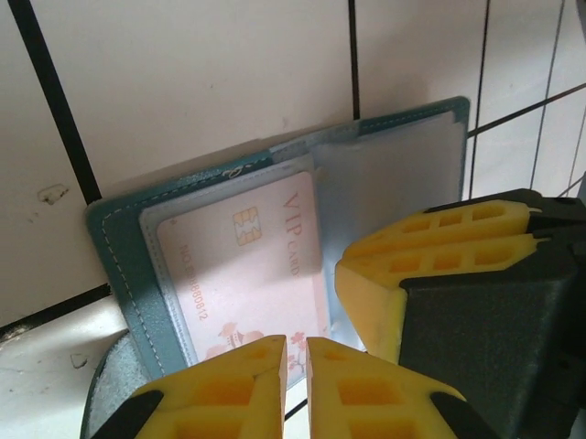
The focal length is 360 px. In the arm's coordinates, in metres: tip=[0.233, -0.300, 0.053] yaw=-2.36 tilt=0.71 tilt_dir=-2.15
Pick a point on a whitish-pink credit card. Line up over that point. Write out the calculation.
Whitish-pink credit card: at (244, 266)
Spot straight below the gripper: (228, 300)
Error right in the image ≈ 0.007 m
Error up in the image ≈ 0.010 m
Image right, in the arm's axes = (cos(yaw), sin(yaw)) = (cos(-2.36), sin(-2.36)) = (-0.710, -0.704)
Image up, in the arm's axes = (-sin(yaw), cos(yaw)) = (0.704, -0.710)
Move = error right * image right + error up * image up = 0.007 * (-0.710, -0.704) + 0.010 * (0.704, -0.710) = (0.002, -0.012) m
New position = tip + move = (0.233, -0.300) + (0.002, -0.012) = (0.235, -0.312) m
Distance to move = sqrt(0.002^2 + (-0.012)^2) = 0.012 m
Lined up to begin with (within 0.02 m)? 0.012 < 0.02, so yes
